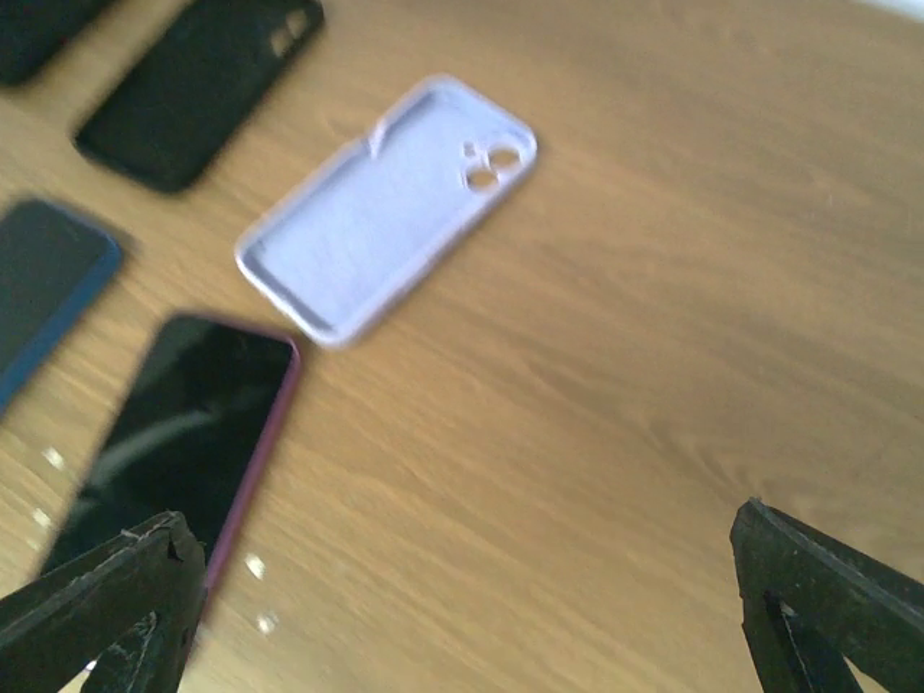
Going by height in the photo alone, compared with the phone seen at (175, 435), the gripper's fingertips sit lower.
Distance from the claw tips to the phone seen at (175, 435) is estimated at 0.193 metres.
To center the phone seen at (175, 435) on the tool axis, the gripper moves 0.125 metres to the left and 0.069 metres down.
